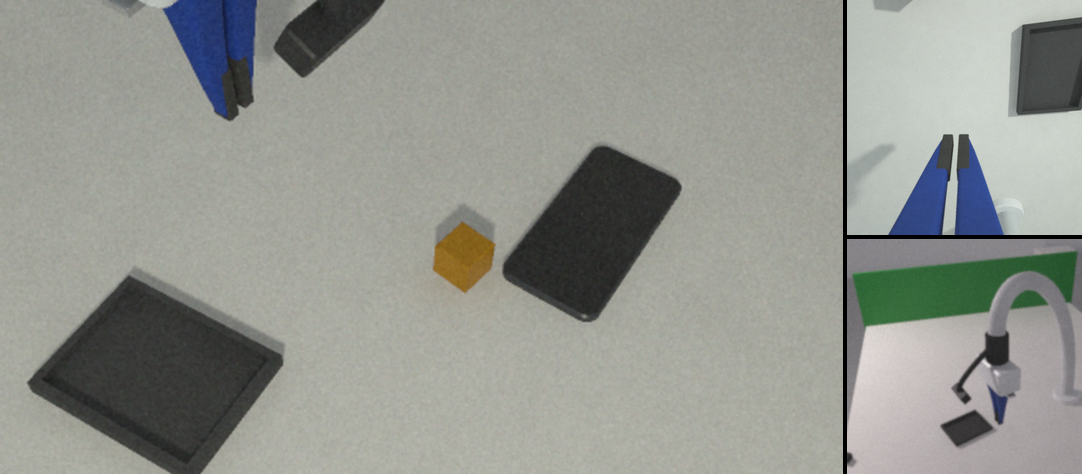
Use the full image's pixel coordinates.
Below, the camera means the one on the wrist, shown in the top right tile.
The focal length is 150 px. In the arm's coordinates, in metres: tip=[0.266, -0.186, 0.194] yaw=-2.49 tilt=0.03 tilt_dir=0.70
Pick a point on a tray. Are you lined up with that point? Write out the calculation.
Tray: pixel (1050, 67)
Where the gripper would land: (962, 94)
Error right in the image ≈ 0.131 m
Error up in the image ≈ 0.041 m
Image right, in the arm's axes = (cos(yaw), sin(yaw)) = (cos(-2.49), sin(-2.49)) = (-0.795, -0.606)
Image up, in the arm's axes = (-sin(yaw), cos(yaw)) = (0.606, -0.795)
Move = error right * image right + error up * image up = 0.131 * (-0.795, -0.606) + 0.041 * (0.606, -0.795) = (-0.079, -0.112) m
Goal = tip + move = (0.266, -0.186) + (-0.079, -0.112) = (0.187, -0.298) m
Length of the move = sqrt((-0.079)^2 + (-0.112)^2) = 0.137 m
Lined up (within 0.02 m)? 0.137 >= 0.02, so no
